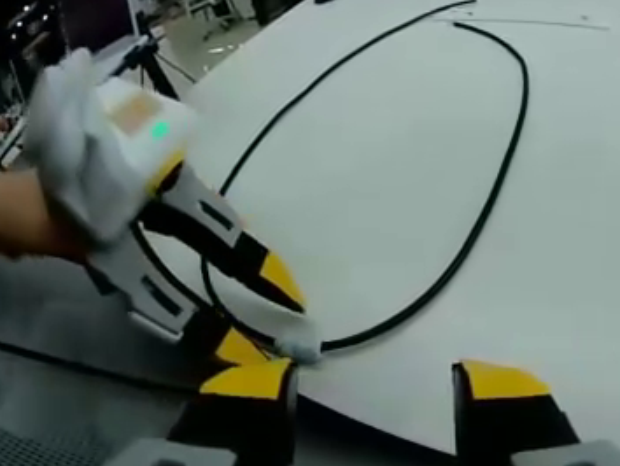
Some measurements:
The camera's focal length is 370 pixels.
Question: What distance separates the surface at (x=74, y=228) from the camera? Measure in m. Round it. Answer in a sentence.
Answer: Along the camera's viewing axis, the surface at (x=74, y=228) is 0.16 metres out.

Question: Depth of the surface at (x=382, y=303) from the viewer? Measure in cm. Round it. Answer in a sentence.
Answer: The surface at (x=382, y=303) has a depth from the camera of 25 centimetres.

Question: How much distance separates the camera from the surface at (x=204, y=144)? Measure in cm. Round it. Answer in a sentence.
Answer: The z-distance from the camera to the surface at (x=204, y=144) is 51 centimetres.

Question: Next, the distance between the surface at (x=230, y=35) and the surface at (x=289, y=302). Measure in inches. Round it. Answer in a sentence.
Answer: The distance from the surface at (x=230, y=35) to the surface at (x=289, y=302) is 172 inches.

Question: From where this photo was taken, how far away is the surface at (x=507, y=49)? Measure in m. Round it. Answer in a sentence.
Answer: The surface at (x=507, y=49) sits 0.39 metres from the camera.

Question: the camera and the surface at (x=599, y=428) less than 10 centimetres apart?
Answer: nope

